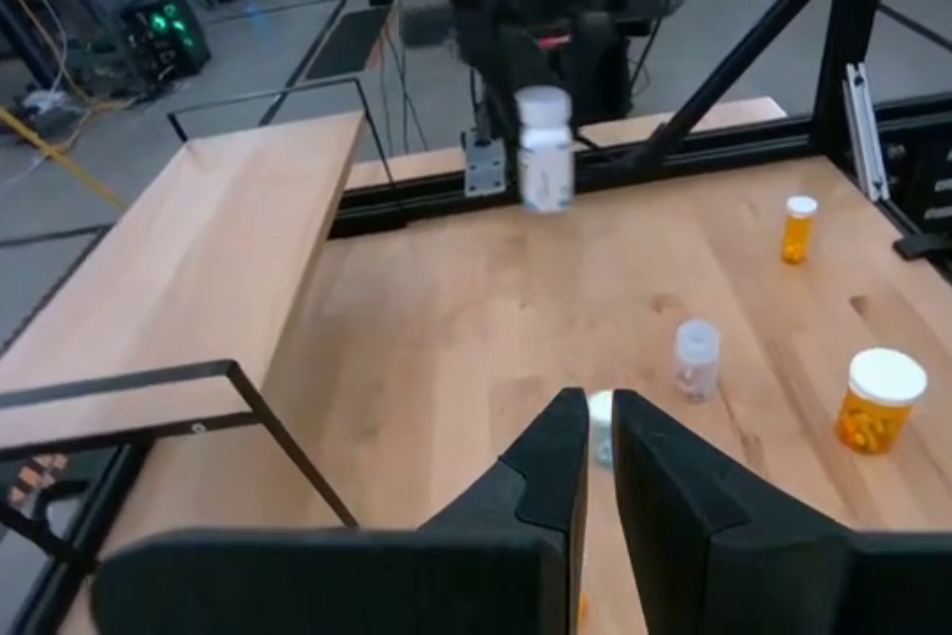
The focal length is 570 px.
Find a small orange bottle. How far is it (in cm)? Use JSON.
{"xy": [799, 203], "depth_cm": 52.2}
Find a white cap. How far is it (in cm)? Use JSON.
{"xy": [885, 373], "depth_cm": 36.7}
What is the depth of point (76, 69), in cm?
382.7
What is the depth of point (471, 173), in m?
0.721
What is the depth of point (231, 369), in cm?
28.7
